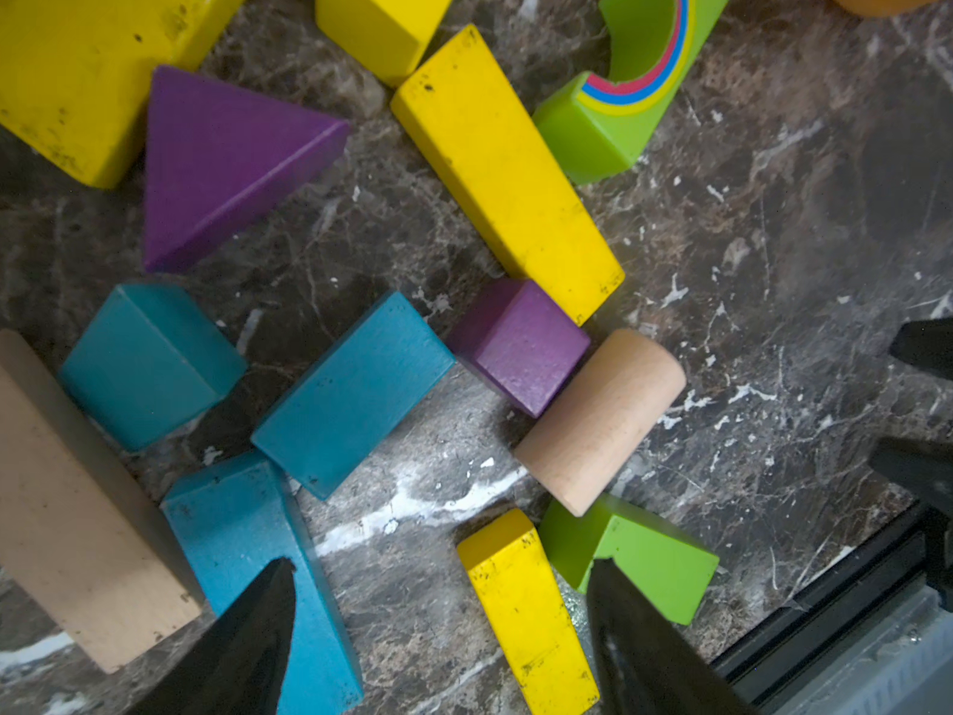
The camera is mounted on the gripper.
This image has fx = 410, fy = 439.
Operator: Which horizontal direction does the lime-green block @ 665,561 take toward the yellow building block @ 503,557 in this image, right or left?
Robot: Left.
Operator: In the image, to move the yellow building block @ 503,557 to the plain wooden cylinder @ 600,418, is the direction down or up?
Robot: Up.
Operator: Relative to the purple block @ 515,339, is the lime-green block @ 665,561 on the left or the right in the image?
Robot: Right.
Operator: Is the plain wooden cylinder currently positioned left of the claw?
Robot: No.
